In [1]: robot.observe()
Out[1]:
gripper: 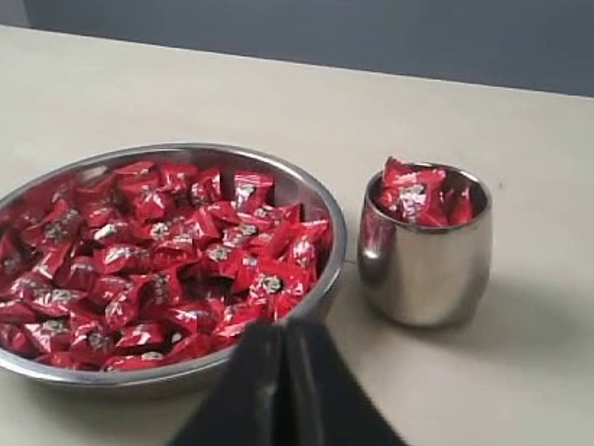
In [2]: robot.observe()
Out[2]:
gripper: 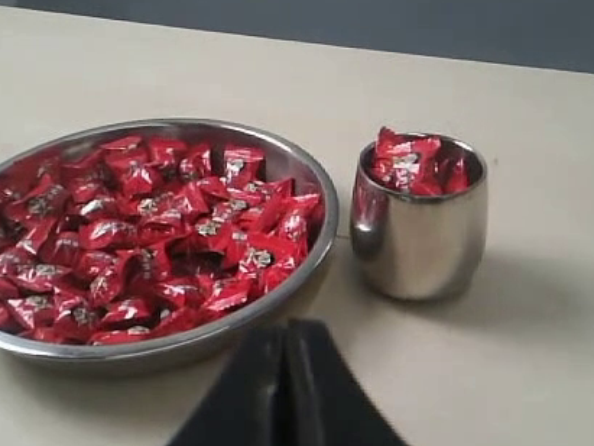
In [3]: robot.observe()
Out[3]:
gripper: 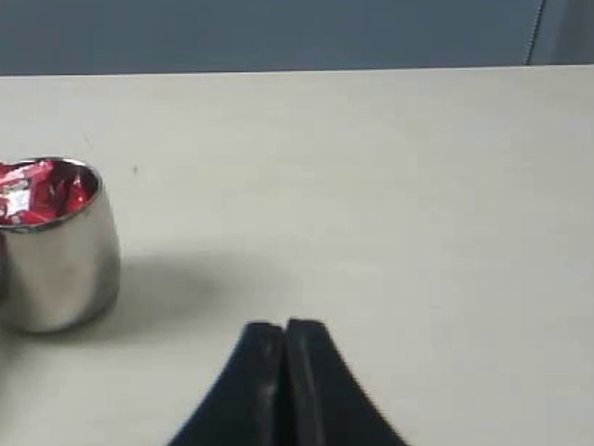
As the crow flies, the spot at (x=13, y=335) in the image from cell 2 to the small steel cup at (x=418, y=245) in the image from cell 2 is 208 millimetres.
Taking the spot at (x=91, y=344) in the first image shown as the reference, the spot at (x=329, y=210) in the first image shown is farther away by 61 millimetres.
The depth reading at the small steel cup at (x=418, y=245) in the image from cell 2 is 365 millimetres.
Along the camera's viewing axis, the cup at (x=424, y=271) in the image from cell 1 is 374 millimetres out.
